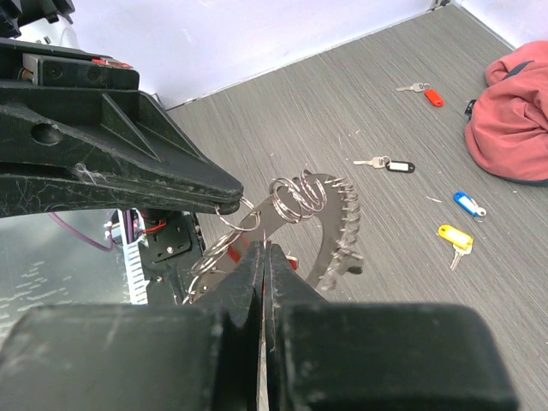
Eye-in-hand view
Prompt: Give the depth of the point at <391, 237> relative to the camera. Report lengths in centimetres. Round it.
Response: 52 centimetres

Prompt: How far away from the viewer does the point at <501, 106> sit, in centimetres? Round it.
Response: 55 centimetres

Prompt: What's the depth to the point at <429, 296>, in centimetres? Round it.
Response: 47 centimetres

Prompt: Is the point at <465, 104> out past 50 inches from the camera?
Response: no

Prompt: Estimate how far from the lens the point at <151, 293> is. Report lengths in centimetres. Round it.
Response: 53 centimetres

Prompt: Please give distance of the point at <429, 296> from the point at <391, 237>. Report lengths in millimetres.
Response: 100 millimetres

